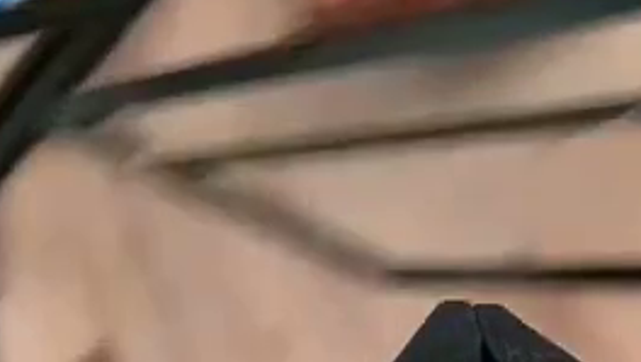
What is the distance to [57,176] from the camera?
0.604 metres

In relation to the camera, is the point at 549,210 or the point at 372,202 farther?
the point at 372,202

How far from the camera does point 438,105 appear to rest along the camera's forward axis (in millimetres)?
385

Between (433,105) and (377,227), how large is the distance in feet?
0.218

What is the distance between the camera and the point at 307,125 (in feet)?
1.456

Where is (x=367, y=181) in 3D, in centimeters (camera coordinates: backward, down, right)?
(-39.9, 0.0, 2.5)

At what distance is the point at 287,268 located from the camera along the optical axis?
41.5 cm

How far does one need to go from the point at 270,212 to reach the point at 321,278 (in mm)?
59

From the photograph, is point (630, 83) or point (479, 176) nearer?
point (630, 83)

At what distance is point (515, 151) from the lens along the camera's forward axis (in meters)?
0.346

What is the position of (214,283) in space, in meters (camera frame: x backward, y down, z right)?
(-0.448, 0.058, -0.058)

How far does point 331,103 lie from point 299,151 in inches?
1.26

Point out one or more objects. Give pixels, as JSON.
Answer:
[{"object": "shelf", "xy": [537, 1]}]

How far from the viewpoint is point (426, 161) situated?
37.7 cm

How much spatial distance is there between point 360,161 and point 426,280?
3.20 inches

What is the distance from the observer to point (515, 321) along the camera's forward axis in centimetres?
9.5

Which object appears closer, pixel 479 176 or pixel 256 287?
pixel 479 176

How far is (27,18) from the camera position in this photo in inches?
22.77
